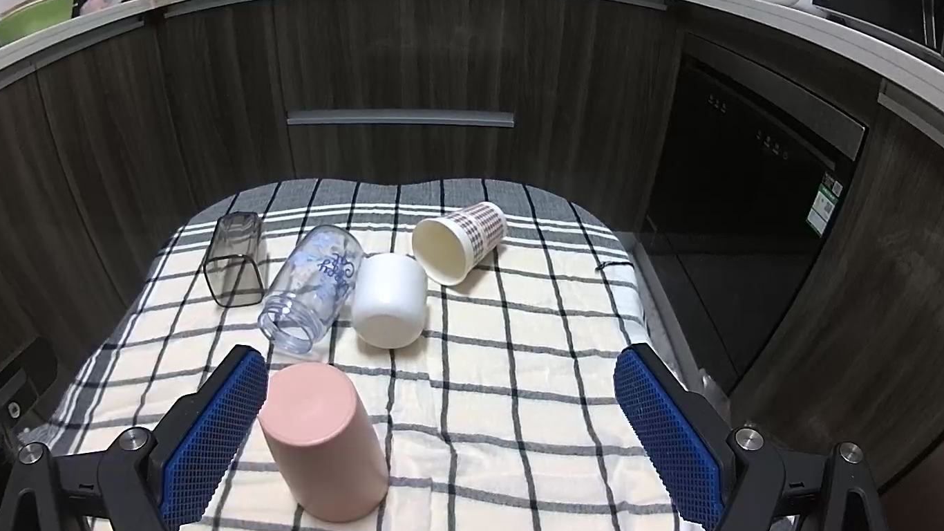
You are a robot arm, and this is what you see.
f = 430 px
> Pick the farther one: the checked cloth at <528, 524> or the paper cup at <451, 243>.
the paper cup
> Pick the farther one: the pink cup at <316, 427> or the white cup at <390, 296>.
the white cup
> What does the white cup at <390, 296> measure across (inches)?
~2.5 in
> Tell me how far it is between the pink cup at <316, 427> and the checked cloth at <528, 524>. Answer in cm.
~16.5 cm
